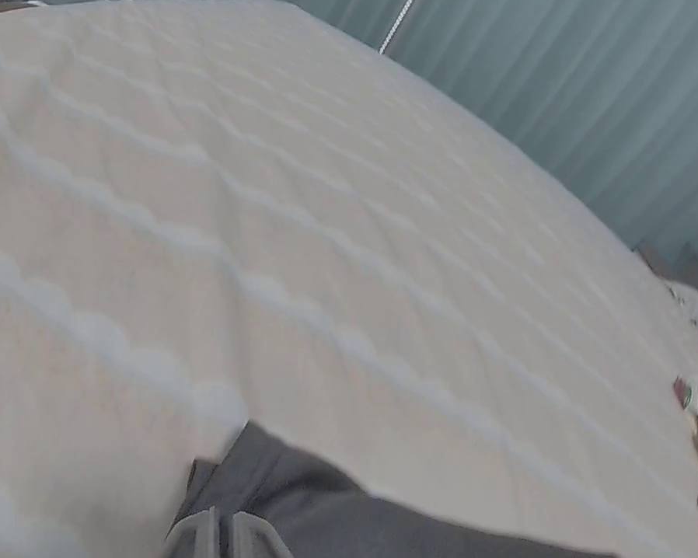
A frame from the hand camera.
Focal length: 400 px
Prompt: camera to pixel (524, 205) distance pls
(in cm) Leave out the unit.
Response: 68.3

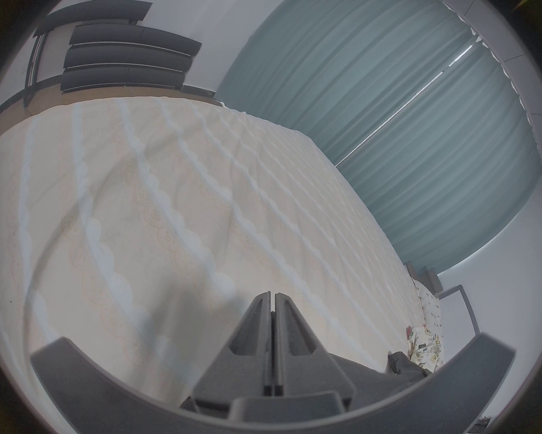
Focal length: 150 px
Prompt: camera to pixel (212, 96) distance pls
(in cm) Leave out the unit.
Response: 154.8

